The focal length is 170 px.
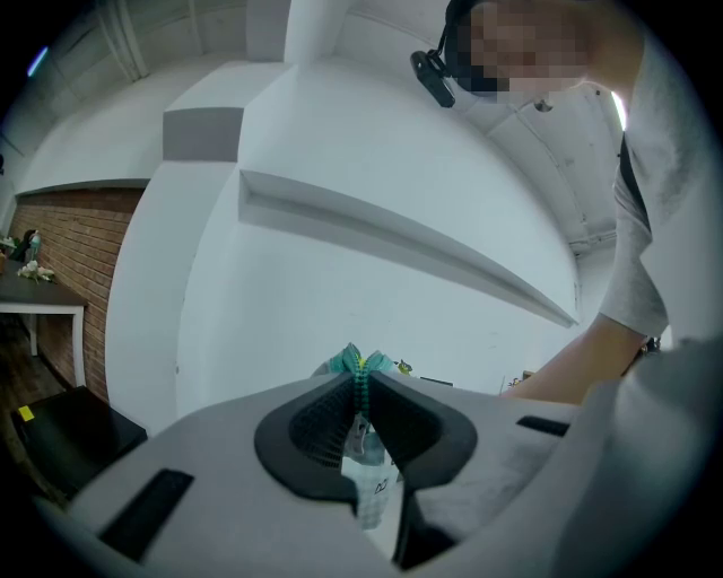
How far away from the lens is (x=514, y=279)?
1044mm

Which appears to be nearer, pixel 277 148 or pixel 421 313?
pixel 277 148

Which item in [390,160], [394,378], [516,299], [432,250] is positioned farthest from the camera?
[516,299]

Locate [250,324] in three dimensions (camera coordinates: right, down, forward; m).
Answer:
(-0.438, 0.139, 0.603)

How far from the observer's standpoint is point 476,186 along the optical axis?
0.93 metres

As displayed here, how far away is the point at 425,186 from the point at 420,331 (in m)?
0.74

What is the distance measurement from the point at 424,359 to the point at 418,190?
859 mm

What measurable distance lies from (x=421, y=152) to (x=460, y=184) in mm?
304

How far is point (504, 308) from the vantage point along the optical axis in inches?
44.18

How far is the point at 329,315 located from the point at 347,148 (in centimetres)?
75.2

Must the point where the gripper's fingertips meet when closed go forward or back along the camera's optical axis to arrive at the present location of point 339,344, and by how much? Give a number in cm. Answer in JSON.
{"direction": "forward", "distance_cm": 59.6}

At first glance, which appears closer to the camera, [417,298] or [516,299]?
[417,298]

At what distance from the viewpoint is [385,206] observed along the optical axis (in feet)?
2.17

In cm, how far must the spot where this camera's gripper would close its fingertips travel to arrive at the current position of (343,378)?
2.3

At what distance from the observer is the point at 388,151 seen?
709 millimetres

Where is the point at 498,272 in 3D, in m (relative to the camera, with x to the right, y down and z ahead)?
(0.977, -0.120, 1.012)

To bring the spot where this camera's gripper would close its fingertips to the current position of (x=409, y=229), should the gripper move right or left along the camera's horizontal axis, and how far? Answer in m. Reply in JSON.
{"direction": "right", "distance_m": 0.227}

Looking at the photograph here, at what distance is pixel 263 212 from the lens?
652mm

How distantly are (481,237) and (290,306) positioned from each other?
1.08 meters

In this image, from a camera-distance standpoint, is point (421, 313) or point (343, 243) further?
point (421, 313)

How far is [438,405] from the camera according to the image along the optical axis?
0.205 feet

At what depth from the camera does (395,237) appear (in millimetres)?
843

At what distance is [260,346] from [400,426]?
69.7cm

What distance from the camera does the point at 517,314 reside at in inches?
47.29

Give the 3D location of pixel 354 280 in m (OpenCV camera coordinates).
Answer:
(-0.028, -0.040, 0.753)

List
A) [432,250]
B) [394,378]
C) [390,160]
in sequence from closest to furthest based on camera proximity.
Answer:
[394,378] < [390,160] < [432,250]

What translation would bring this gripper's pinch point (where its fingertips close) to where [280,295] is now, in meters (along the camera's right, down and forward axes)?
(-0.330, -0.031, 0.542)
